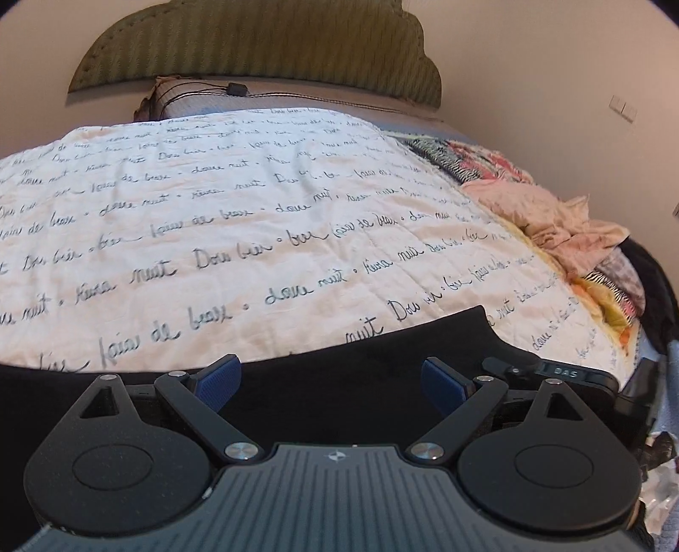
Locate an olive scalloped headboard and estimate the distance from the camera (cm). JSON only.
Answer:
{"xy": [263, 46], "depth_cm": 105.3}

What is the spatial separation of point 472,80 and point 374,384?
7.444 ft

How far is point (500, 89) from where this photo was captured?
61.79 inches

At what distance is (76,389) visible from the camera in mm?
156

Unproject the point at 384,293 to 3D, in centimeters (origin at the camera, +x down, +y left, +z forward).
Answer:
(0.5, -4.8, 32.1)

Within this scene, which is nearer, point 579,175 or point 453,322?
point 453,322

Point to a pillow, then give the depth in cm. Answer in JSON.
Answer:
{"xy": [169, 98], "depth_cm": 78.4}

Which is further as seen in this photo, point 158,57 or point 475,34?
point 475,34

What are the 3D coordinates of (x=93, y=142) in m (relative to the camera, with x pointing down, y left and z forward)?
(-0.258, 0.430, 0.392)

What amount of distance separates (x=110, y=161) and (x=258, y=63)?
42.78 inches

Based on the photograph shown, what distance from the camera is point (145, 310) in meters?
0.227

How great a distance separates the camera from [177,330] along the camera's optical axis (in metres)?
0.225

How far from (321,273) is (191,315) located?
13.3cm

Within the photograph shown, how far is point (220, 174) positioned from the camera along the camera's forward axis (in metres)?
0.398

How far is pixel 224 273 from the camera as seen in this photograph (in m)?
0.279

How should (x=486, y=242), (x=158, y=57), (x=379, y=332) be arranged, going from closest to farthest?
(x=379, y=332) → (x=486, y=242) → (x=158, y=57)

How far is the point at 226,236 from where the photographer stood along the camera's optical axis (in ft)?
1.027

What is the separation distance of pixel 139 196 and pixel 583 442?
430 millimetres

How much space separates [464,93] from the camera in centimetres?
177.3
